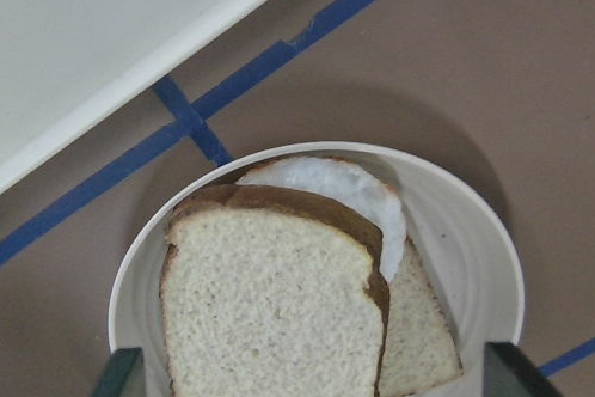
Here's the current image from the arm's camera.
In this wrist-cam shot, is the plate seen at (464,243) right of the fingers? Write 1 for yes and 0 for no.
1
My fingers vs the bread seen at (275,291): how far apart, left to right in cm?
left 1.0 cm
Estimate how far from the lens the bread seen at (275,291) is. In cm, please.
23.2 cm
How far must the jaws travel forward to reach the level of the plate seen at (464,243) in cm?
11.2 cm
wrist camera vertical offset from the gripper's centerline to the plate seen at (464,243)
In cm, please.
up 0.6 cm
